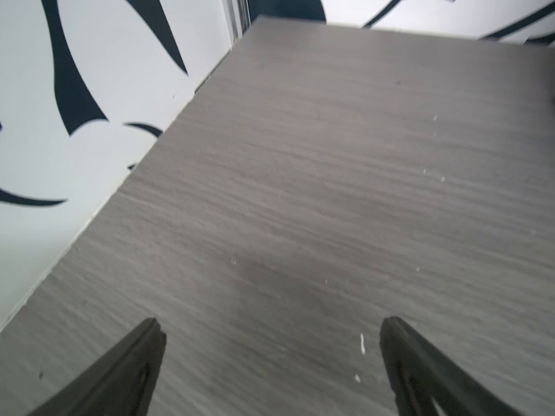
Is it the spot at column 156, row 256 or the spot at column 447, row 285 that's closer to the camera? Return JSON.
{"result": "spot at column 447, row 285"}
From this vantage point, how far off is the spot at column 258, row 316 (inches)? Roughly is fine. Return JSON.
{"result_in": 6}
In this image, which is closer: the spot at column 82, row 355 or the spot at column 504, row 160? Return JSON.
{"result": "spot at column 82, row 355"}
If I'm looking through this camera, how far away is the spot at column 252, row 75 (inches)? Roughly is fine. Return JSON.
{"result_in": 13}
